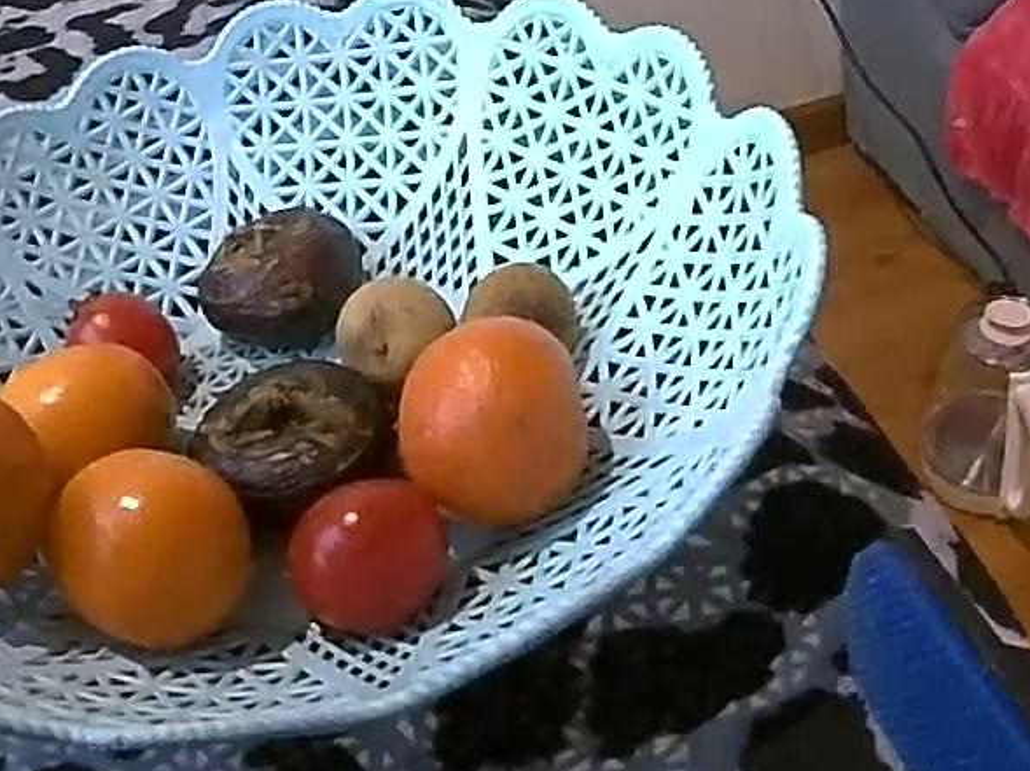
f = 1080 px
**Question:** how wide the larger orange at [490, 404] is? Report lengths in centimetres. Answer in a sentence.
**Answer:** To fit around the larger orange at [490, 404], the fingers should spread 3.4cm.

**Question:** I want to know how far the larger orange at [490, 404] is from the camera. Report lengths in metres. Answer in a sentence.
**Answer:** Relative to the camera, the larger orange at [490, 404] sits at a depth of 0.188m.

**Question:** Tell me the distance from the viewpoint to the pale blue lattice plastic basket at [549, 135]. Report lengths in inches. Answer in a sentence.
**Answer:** The z-distance from the camera to the pale blue lattice plastic basket at [549, 135] is 10.4in.

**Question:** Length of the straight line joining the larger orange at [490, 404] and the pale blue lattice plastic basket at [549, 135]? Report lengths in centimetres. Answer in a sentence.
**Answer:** The larger orange at [490, 404] and the pale blue lattice plastic basket at [549, 135] are 9.7cm apart.

